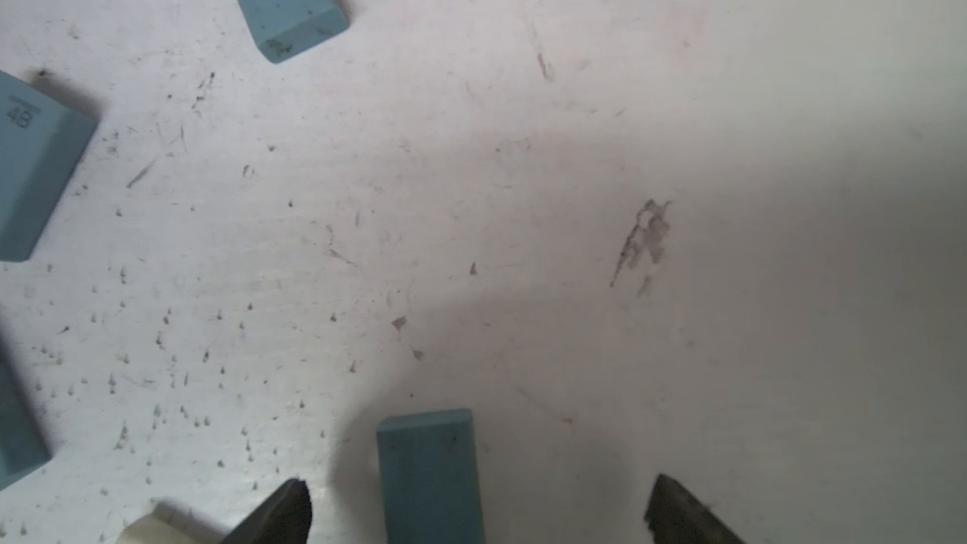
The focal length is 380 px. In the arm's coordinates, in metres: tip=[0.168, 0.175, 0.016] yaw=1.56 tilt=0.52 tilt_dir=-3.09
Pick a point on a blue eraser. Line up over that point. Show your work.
Blue eraser: at (432, 509)
Going straight down, the gripper lands at: (480, 497)
Gap right in the image ≈ -0.012 m
Gap up in the image ≈ -0.003 m
Image right, in the arm's axes = (cos(yaw), sin(yaw)) = (cos(1.56), sin(1.56)) = (0.011, 1.000)
Image up, in the arm's axes = (-sin(yaw), cos(yaw)) = (-1.000, 0.011)
Move = gap right × image right + gap up × image up = -0.012 × (0.011, 1.000) + (-0.003) × (-1.000, 0.011) = (0.003, -0.012) m
New position = tip + move = (0.168, 0.175) + (0.003, -0.012) = (0.171, 0.163) m
Length of the move = √(0.003² + (-0.012)²) = 0.012 m
Lined up before the move (within 0.02 m)? 0.012 < 0.02, so yes
